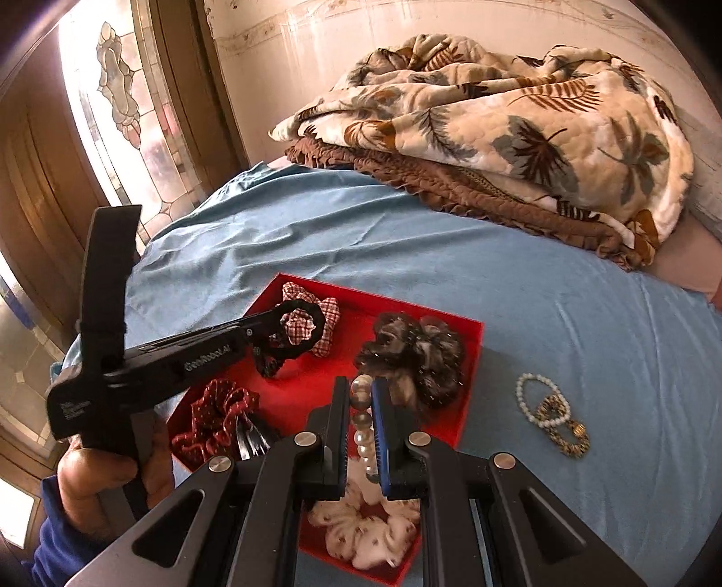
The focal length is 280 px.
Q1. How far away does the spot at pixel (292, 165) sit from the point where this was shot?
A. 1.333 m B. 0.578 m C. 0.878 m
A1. B. 0.578 m

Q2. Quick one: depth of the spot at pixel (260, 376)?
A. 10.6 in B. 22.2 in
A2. A. 10.6 in

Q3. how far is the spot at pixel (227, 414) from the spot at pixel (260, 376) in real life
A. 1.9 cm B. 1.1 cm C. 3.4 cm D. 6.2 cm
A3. D. 6.2 cm

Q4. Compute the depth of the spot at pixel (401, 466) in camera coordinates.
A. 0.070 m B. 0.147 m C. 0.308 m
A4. A. 0.070 m

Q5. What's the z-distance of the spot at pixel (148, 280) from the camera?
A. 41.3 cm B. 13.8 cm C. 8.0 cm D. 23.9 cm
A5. A. 41.3 cm

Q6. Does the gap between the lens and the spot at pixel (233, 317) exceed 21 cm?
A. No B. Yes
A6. B. Yes

